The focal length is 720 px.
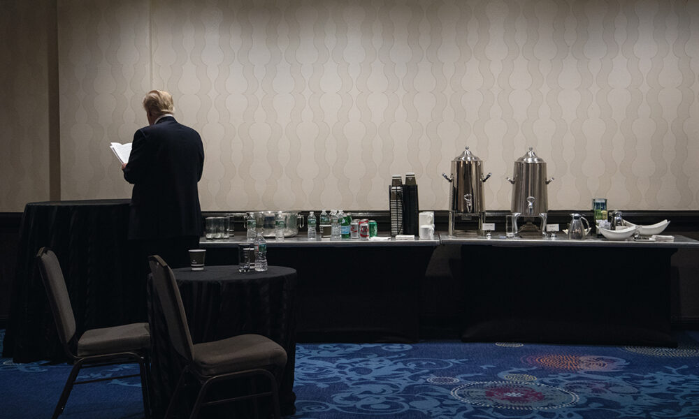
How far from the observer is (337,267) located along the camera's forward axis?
4.97 m

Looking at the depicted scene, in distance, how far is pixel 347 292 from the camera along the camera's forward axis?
16.3 feet

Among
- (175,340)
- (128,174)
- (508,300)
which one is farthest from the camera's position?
(508,300)

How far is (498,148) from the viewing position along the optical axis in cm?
552

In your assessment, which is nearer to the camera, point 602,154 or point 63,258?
point 63,258

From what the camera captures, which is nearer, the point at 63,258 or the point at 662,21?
the point at 63,258

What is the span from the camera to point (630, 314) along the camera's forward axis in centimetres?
479

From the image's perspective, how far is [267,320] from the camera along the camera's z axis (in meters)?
3.16

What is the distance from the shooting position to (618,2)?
5.40 m

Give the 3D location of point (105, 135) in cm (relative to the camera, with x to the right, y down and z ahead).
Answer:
(-190, -57, 556)

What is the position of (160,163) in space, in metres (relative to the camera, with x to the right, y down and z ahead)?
(-1.10, -0.27, 4.16)

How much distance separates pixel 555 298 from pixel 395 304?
109 centimetres

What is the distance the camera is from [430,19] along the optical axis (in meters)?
5.55

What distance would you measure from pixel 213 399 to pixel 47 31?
152 inches

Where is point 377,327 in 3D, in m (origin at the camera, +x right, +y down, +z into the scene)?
(0.20, 0.82, 4.95)

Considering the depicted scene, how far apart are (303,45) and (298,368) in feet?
8.57

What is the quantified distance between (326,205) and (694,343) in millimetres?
2804

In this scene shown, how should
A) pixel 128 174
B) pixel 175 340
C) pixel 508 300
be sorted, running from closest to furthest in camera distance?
pixel 175 340 < pixel 128 174 < pixel 508 300

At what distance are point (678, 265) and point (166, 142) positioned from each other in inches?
150

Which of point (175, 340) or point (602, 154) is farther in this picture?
point (602, 154)

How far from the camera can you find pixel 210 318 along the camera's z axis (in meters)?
3.12

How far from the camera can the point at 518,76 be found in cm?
550

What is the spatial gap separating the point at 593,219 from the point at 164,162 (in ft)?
10.3
